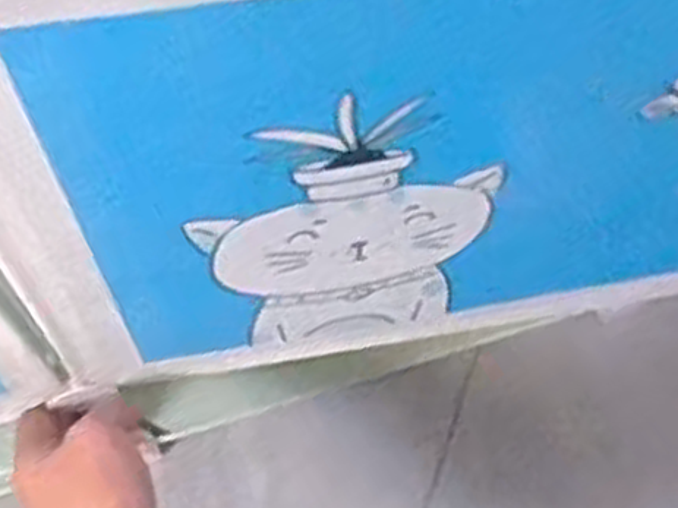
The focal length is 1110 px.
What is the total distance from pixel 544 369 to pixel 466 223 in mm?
361

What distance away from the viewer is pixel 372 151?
15.06 inches

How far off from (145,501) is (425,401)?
329 millimetres

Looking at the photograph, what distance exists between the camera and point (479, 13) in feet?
1.07

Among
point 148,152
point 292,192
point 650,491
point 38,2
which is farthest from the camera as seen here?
point 650,491

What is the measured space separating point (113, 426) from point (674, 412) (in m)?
0.45

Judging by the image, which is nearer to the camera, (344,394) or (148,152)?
(148,152)

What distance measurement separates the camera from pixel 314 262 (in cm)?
46.4

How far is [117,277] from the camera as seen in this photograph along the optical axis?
443 mm

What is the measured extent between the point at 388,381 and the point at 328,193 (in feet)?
1.30

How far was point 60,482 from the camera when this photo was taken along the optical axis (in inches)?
19.28

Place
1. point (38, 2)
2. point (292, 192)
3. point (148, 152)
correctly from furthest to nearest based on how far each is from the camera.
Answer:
point (292, 192)
point (148, 152)
point (38, 2)

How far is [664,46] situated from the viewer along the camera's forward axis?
1.200 ft

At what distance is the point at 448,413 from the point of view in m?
0.78

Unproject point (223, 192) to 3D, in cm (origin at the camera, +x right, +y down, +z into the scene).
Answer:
(-4.0, -2.1, 38.9)

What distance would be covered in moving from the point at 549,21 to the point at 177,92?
0.11 metres

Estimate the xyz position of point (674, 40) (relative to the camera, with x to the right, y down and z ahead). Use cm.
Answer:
(11.1, -7.0, 36.4)

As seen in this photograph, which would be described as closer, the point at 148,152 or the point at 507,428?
the point at 148,152

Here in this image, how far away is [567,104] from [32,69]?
0.613ft

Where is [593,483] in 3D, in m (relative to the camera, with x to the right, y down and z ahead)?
(0.177, 0.160, 0.764)

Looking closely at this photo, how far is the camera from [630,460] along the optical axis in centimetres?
76.9

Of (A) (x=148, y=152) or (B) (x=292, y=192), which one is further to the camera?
(B) (x=292, y=192)

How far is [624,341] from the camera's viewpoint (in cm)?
80.3
